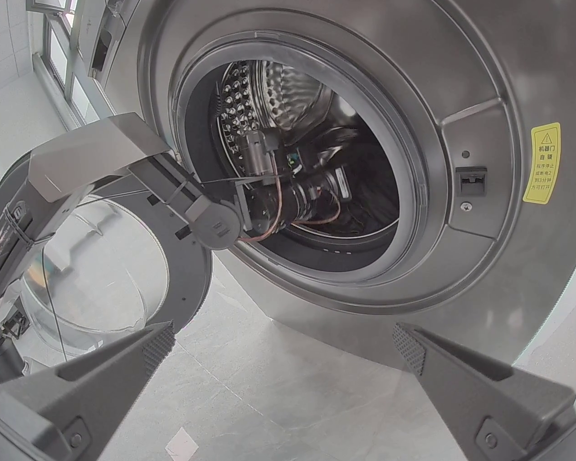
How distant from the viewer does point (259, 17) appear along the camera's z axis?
4.99 inches

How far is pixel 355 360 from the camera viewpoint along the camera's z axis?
0.50m

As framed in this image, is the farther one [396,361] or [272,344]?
[272,344]

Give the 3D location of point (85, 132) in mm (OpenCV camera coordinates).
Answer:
(-197, -91, 171)

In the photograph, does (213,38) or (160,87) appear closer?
(213,38)

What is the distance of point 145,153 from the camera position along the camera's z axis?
199 millimetres

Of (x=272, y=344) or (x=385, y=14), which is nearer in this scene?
(x=385, y=14)

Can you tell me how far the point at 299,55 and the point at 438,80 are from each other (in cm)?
9.0

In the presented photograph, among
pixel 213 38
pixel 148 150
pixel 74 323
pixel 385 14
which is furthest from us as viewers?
pixel 74 323

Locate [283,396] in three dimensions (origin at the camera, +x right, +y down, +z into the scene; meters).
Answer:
(-0.007, 0.395, 0.499)

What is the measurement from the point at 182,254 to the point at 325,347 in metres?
0.41

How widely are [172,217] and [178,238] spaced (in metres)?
0.04

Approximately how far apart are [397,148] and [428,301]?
18.6 cm

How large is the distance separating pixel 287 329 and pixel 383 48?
26.20 inches

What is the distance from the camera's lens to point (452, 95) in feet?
0.35

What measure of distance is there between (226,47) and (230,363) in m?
0.72

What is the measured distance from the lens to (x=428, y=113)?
123 millimetres

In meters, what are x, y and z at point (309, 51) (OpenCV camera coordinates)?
(0.015, -0.117, 0.128)

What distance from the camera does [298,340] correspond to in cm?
60.6

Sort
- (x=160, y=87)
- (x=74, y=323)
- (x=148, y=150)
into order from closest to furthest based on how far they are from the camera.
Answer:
(x=148, y=150), (x=160, y=87), (x=74, y=323)

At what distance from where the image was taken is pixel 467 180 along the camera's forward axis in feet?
0.44

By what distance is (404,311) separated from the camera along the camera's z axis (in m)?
0.28

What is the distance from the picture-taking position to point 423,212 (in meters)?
0.17
